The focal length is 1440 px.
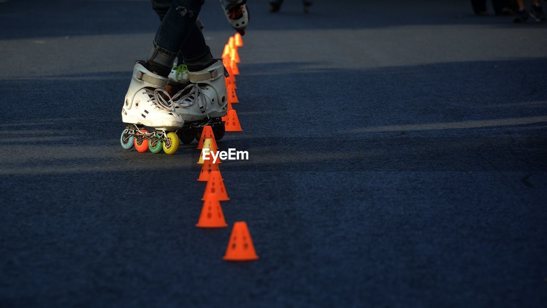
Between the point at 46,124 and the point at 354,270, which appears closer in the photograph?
the point at 354,270

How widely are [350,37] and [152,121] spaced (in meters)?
17.4

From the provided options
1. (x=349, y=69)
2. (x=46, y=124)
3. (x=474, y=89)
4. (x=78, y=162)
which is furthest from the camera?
(x=349, y=69)

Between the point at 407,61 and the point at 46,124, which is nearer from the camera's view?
the point at 46,124

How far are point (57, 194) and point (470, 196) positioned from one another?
223 cm

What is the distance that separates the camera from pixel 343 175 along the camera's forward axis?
8609mm

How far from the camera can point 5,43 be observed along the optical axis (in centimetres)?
2352

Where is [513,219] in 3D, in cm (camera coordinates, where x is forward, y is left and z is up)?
(704, -117, -32)

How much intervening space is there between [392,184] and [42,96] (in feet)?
22.1

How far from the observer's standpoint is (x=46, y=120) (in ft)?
39.1

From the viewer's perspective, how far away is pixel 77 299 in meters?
5.24

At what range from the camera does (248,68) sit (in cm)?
1858

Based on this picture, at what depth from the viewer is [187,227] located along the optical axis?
678cm

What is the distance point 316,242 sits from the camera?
639 cm

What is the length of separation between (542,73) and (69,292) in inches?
496

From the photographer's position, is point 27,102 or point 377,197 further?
point 27,102

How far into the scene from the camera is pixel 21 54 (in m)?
20.7

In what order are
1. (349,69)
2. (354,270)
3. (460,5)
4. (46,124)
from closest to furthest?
(354,270)
(46,124)
(349,69)
(460,5)

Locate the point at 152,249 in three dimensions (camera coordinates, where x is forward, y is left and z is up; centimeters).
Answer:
(621, 52, -41)

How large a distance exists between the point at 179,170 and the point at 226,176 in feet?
1.35

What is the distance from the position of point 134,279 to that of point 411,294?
1078 mm

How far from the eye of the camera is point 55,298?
17.2 feet

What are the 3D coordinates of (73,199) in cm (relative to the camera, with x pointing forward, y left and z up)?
(764, 106, -24)
